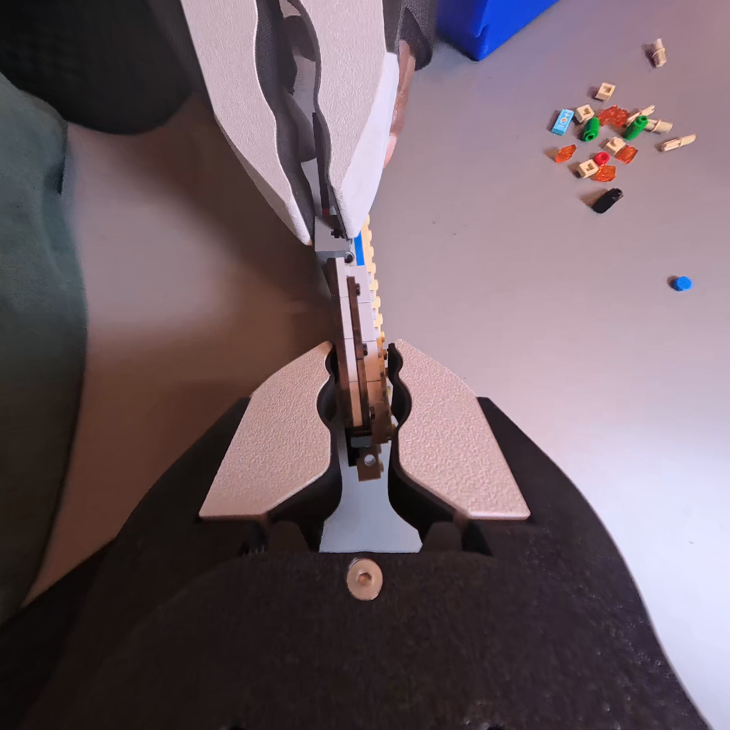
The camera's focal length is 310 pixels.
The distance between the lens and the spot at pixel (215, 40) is 0.10 metres.
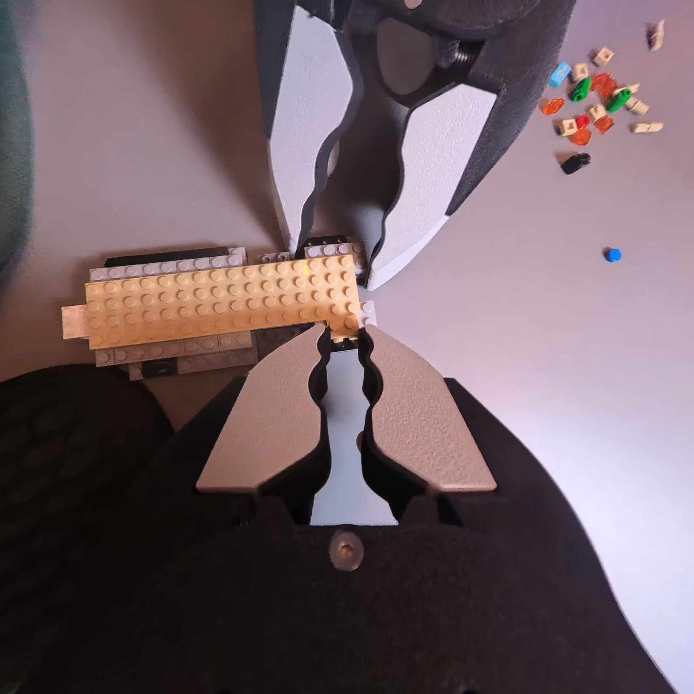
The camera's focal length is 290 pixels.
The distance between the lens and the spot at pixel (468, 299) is 0.17 metres.
